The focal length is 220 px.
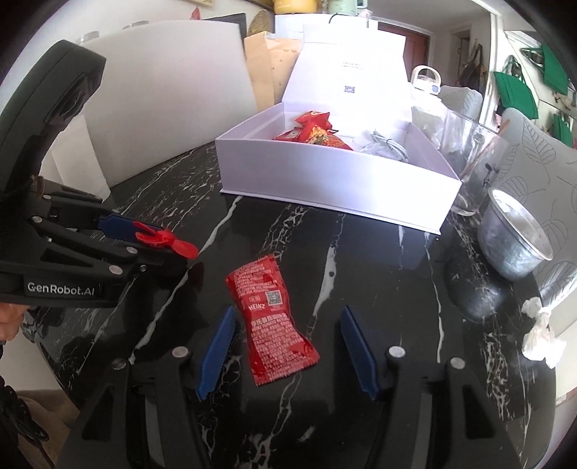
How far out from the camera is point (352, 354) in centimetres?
9.3

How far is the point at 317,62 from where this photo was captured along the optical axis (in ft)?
1.055

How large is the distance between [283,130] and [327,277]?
0.302 metres

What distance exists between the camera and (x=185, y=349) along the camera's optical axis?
0.074 m

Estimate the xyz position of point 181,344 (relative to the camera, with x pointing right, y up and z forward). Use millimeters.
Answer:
(-63, -57, 113)

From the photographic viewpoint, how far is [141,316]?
0.123 m

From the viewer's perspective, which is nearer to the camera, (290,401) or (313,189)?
(290,401)

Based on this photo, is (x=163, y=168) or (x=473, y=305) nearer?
(x=473, y=305)

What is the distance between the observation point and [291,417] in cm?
8.8

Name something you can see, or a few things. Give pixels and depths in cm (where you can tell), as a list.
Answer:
- metal bowl [516,238]
- ketchup packet [272,319]: 11.7 cm
- box [335,188]: 18.1 cm
- table [379,289]: 14.1 cm
- glass [469,159]
- tissue [541,334]

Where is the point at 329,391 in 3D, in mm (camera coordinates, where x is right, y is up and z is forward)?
(22, -74, 97)

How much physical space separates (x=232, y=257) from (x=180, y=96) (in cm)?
29.4

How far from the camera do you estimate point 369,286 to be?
0.466 feet

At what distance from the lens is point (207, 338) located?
0.278ft

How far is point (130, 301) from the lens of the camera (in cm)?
13.1

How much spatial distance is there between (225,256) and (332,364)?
0.105 metres

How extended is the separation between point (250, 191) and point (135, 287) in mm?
137

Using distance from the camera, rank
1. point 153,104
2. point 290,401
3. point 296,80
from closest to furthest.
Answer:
point 290,401, point 153,104, point 296,80
